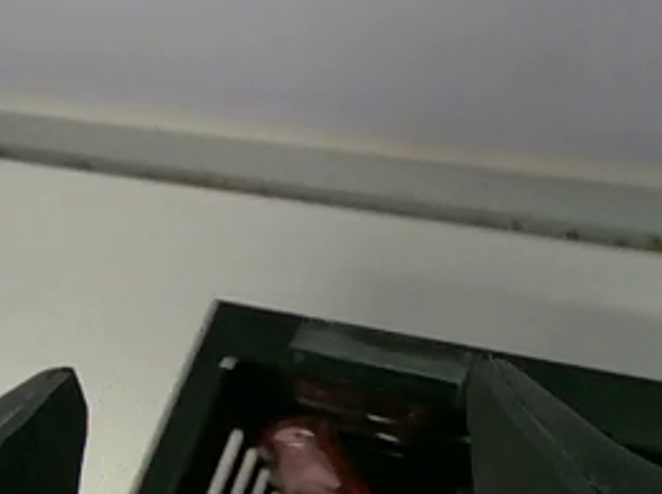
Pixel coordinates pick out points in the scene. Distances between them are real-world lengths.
Q: How much is the distance from the spot at <597, 72> to the spot at <358, 419>?
A: approx 18.9 centimeters
Q: Tell me if the spot at <320, 399> is farther away than the spot at <363, 145>. Answer yes or no.
A: no
Q: How far off is the spot at <597, 72> from whoever took this picture?
A: Maybe 38.2 centimeters.
